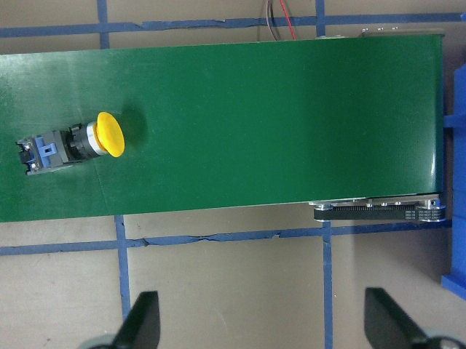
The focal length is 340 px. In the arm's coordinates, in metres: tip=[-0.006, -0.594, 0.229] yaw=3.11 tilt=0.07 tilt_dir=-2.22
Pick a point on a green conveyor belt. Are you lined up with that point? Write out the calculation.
Green conveyor belt: pixel (287, 121)
Going straight down, the gripper lands at: (237, 219)
Gap right in the image ≈ 0.043 m
Gap up in the image ≈ 0.101 m
Image right, in the arm's axes = (cos(yaw), sin(yaw)) = (cos(3.11), sin(3.11)) = (-1.000, 0.032)
Image up, in the arm's axes = (-sin(yaw), cos(yaw)) = (-0.032, -1.000)
Move = gap right · image right + gap up · image up = 0.043 · (-1.000, 0.032) + 0.101 · (-0.032, -1.000) = (-0.046, -0.100) m
New position = tip + move = (-0.006, -0.594) + (-0.046, -0.100) = (-0.052, -0.694) m
Length of the move = √((-0.046)² + (-0.100)²) = 0.110 m
Lined up (within 0.02 m)? 0.110 ≥ 0.02, so no
